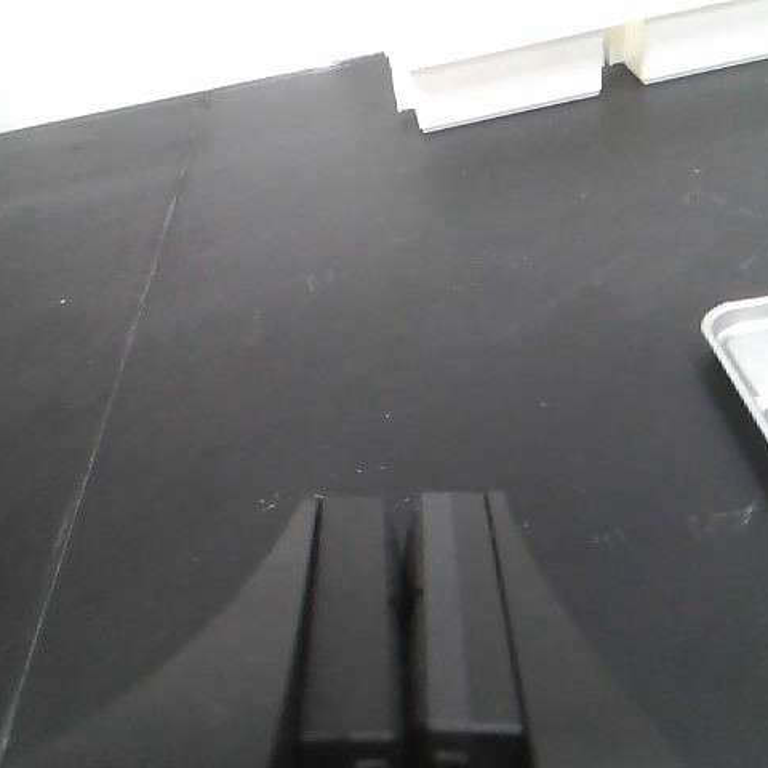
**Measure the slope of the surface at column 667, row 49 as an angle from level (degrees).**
79 deg

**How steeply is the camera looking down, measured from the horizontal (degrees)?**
39 deg

